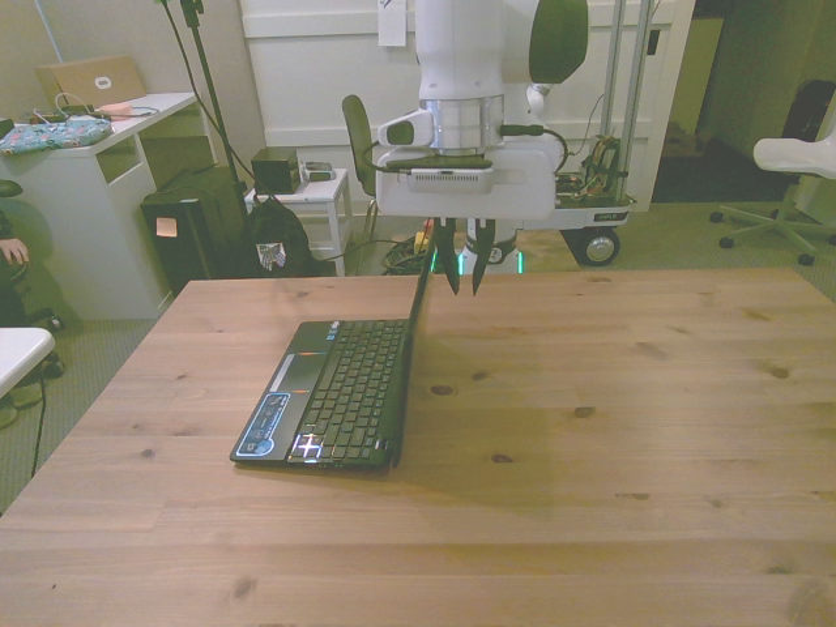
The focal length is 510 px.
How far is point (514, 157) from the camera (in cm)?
52.3
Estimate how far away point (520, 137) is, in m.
0.527
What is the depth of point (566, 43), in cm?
52.3
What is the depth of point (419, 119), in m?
0.516
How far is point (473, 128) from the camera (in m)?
0.502
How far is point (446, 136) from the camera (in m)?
0.509
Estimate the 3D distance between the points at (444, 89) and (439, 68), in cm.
1.9
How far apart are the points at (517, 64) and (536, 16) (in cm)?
4.7
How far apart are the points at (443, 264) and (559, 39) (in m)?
0.262
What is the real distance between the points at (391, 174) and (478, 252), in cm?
13.2
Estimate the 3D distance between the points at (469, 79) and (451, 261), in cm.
20.1
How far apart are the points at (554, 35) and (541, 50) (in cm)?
1.8
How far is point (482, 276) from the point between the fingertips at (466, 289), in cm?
3.4
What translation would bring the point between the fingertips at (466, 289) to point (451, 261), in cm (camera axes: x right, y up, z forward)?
-2.1, 3.1, -2.3
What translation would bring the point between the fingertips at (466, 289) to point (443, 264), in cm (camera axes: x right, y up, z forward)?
-3.0, 2.9, -1.9
